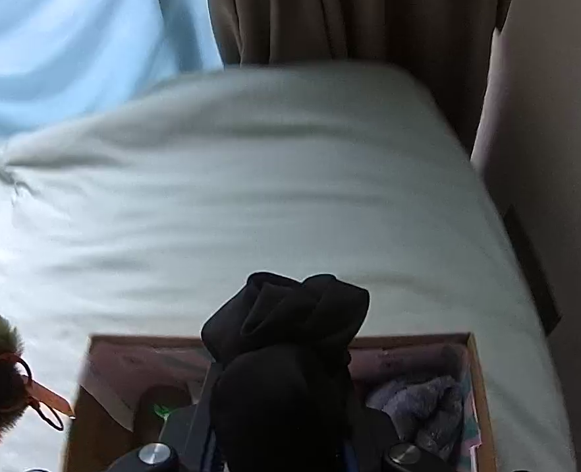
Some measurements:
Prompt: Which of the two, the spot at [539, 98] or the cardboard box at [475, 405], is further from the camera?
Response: The spot at [539, 98]

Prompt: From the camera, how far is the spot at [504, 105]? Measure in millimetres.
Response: Approx. 670 millimetres

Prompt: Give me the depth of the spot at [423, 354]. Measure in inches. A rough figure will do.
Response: Approx. 11 inches

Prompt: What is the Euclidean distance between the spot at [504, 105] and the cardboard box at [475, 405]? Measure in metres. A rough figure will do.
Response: Approx. 0.63 metres

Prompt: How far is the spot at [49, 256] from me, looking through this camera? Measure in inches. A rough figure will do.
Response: Approx. 20 inches

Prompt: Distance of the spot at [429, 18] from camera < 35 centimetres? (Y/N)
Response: N

